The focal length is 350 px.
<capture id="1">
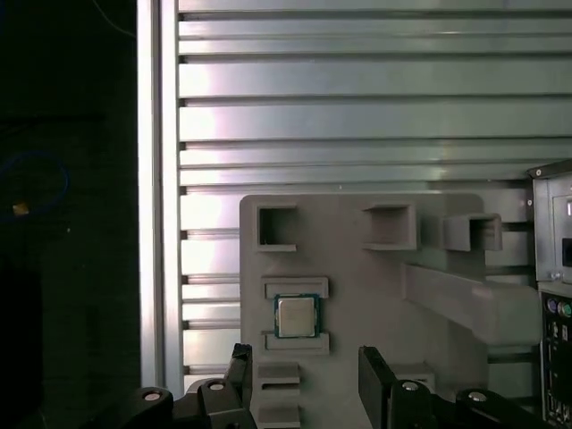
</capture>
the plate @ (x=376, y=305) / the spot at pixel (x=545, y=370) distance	6 inches
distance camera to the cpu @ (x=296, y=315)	12 inches
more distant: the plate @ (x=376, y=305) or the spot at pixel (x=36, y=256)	the spot at pixel (x=36, y=256)
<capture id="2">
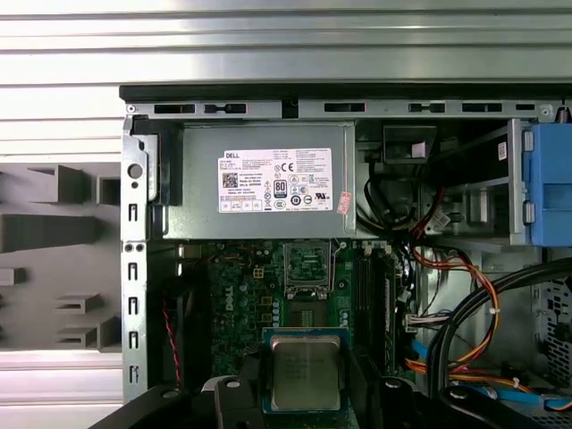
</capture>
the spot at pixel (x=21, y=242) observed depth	11 inches
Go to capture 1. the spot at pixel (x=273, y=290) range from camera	12 inches
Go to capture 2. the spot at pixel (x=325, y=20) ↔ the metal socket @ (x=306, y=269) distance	11 inches
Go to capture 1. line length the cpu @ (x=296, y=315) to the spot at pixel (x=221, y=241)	4 inches
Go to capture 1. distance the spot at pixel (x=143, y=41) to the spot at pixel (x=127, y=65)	39 inches
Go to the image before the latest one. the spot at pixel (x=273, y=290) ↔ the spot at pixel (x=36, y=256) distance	46 inches
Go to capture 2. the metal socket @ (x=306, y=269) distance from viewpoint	15 inches
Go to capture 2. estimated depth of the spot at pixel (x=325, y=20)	16 inches
